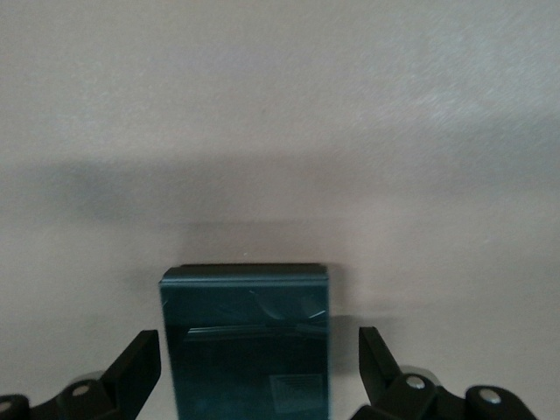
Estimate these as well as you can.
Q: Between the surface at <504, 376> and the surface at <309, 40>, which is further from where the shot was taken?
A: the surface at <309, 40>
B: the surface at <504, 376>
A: B
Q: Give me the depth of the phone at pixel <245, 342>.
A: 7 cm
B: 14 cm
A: B
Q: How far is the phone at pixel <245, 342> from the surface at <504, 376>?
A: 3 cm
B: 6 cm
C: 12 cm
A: C
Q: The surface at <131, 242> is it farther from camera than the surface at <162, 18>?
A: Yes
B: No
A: A
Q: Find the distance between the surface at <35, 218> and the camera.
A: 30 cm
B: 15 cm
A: B
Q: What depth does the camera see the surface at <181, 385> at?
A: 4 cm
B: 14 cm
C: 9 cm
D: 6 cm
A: B
